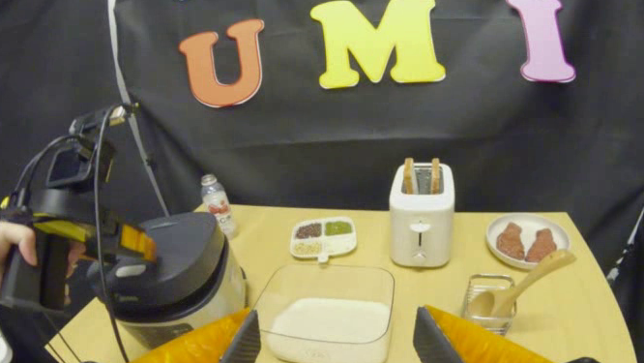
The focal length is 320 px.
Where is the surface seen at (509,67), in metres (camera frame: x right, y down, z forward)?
(0.509, -0.364, 0.694)

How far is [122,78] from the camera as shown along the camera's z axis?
2.992 feet

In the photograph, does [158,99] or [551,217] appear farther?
[158,99]

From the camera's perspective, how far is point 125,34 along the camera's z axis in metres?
0.857

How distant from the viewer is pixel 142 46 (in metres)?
0.906

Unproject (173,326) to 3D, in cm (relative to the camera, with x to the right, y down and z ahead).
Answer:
(-21.2, 22.8, 35.9)

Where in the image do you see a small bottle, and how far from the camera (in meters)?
(216, 202), 0.789 meters

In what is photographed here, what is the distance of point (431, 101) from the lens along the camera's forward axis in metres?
0.812

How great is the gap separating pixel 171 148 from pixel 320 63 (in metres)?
0.649

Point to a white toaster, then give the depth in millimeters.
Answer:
(421,226), 561 millimeters

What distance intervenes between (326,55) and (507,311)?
845mm

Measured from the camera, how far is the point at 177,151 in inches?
42.39

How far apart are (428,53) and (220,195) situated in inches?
28.31

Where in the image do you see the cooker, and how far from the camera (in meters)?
(188, 276), 0.383 meters

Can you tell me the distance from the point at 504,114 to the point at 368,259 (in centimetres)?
58.2

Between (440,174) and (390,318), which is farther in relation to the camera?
(440,174)

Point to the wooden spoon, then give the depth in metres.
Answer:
(530, 280), 0.331 metres

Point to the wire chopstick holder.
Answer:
(484,300)

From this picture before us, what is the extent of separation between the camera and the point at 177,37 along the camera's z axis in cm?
89.8

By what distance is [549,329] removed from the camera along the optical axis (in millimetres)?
363

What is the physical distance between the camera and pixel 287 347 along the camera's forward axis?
409mm

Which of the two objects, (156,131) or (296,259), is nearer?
(296,259)
